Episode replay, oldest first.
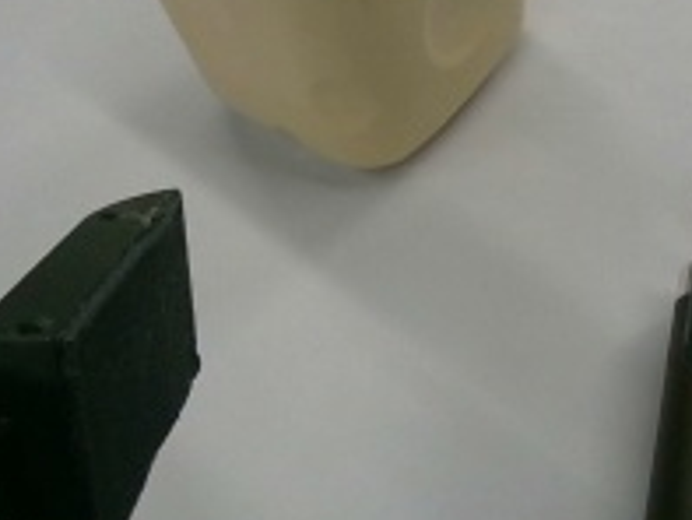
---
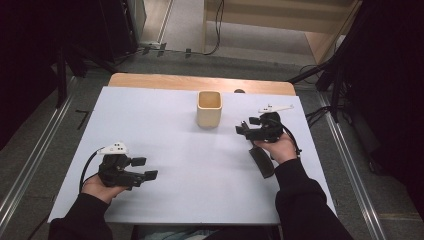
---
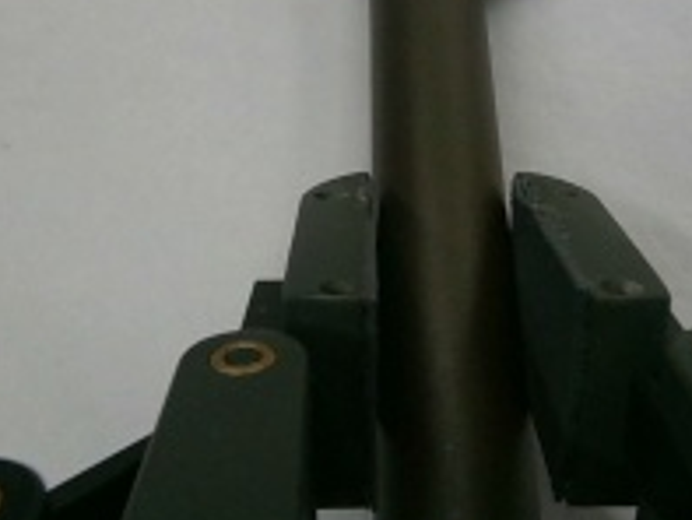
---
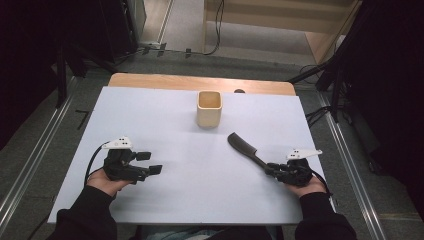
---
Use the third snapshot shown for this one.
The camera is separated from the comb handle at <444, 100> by 0.101 meters.
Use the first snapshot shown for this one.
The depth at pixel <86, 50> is 0.284 meters.
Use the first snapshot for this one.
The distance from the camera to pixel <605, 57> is 0.229 meters.
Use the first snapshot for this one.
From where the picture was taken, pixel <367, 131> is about 0.201 meters away.
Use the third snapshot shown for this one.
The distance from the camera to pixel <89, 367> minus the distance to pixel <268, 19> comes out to -0.023 meters.
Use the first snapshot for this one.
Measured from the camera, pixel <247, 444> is 0.188 meters away.
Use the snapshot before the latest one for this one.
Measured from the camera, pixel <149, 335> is 0.123 meters away.
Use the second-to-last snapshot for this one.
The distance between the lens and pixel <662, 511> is 0.071 meters.
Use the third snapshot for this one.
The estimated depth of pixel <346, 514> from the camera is 0.091 meters.
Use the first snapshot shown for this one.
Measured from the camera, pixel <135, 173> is 0.245 meters away.
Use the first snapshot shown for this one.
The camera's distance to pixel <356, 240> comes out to 0.213 meters.
